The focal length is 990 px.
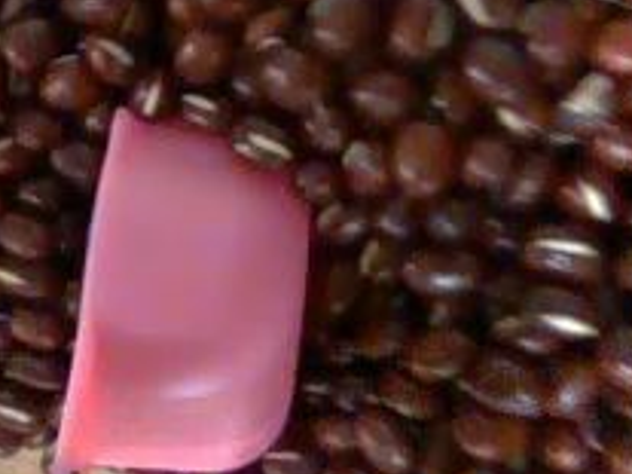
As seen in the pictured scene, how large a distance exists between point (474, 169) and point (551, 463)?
33 millimetres

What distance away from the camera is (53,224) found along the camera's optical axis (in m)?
0.119

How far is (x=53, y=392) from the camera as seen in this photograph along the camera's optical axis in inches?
4.77

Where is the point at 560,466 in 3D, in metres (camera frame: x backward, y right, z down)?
(-0.116, 0.025, 0.024)

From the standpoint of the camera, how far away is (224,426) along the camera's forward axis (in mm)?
108

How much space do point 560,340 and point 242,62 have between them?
1.75 inches

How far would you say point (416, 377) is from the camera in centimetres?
11.5

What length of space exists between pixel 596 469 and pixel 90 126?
2.63 inches

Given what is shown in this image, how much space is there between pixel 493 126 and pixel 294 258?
2.5 cm

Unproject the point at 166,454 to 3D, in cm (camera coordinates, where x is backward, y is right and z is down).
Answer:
(-10.8, -1.6, 2.3)

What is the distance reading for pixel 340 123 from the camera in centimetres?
11.1

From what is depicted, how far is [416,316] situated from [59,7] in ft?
0.179

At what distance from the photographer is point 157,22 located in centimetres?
11.4

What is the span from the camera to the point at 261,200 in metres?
0.112

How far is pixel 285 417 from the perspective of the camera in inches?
4.49

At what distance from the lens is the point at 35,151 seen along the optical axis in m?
0.118

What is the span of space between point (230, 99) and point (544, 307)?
0.130ft

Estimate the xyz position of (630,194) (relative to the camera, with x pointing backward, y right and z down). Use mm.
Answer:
(-112, 31, -5)
